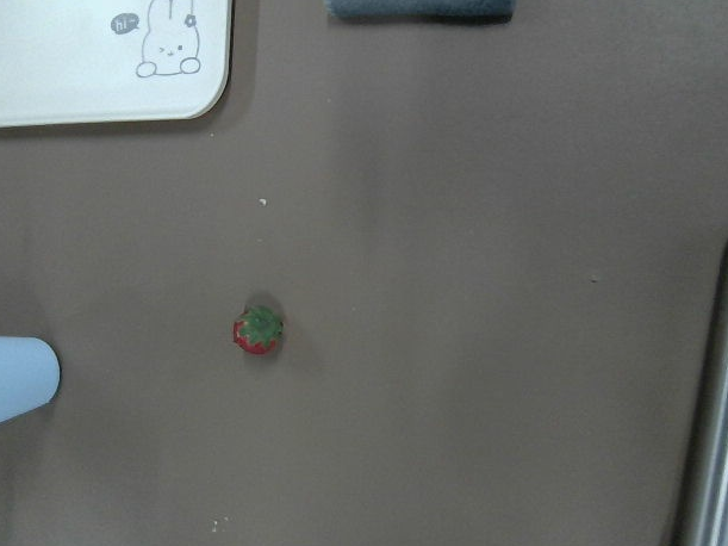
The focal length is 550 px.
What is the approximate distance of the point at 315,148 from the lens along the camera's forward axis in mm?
372

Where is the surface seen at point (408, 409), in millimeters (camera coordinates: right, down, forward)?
(28, 86, 348)

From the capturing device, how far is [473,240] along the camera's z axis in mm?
333

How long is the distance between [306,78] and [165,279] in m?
0.18

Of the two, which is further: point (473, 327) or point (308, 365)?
point (308, 365)

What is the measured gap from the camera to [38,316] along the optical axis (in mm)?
466

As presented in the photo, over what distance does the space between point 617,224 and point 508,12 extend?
139 mm

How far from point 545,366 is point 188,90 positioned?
314mm

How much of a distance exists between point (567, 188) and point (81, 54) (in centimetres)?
39.3

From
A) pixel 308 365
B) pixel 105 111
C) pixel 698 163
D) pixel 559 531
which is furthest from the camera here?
pixel 105 111

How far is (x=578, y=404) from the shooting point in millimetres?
311

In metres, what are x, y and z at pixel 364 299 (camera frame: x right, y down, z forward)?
(0.000, 0.017, 0.359)

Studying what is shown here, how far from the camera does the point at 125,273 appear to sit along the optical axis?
432 millimetres

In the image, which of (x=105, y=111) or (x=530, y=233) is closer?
(x=530, y=233)

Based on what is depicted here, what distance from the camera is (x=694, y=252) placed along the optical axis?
0.949 feet

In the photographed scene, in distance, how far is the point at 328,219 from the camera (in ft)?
1.21

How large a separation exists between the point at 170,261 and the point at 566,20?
1.022 feet

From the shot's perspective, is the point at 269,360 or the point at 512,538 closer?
the point at 512,538

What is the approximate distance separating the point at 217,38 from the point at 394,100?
0.15 metres

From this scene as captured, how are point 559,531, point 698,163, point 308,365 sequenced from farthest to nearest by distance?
point 308,365 > point 559,531 > point 698,163

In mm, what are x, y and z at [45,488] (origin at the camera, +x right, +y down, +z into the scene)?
(-266, 180, 463)

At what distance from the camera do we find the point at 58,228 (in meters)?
0.46

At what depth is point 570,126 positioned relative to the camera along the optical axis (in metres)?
0.31
